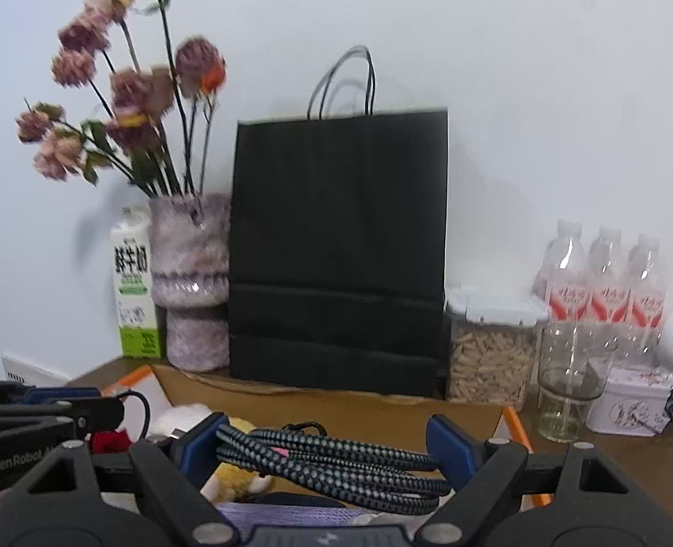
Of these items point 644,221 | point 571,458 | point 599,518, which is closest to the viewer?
point 599,518

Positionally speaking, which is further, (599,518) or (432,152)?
(432,152)

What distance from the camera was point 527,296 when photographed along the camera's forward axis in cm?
46.1

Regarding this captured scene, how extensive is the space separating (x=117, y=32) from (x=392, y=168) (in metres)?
0.672

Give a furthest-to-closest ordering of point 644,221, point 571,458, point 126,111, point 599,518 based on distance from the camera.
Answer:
point 644,221
point 126,111
point 571,458
point 599,518

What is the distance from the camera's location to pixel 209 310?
1.637ft

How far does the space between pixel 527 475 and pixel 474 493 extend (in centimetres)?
2.4

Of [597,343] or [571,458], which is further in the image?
[597,343]

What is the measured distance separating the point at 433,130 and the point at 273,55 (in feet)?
1.015

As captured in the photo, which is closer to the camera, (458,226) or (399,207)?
(399,207)

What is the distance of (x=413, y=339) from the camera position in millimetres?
410

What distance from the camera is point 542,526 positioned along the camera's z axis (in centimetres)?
4.8

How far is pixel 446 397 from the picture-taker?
1.379 feet

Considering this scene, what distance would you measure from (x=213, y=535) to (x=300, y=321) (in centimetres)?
39.9

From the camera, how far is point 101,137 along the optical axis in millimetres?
480

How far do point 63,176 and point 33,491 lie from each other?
1.632 ft

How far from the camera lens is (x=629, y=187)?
0.412 meters

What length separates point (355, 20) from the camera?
1.586 ft

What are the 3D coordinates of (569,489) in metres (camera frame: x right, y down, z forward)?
(0.049, 0.042, 0.060)

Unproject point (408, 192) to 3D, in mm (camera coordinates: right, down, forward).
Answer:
(74, -84, 392)

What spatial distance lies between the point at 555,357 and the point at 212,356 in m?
0.436

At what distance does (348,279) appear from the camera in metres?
0.428

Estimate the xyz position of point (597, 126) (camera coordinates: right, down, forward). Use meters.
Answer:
(0.350, -0.213, 0.414)
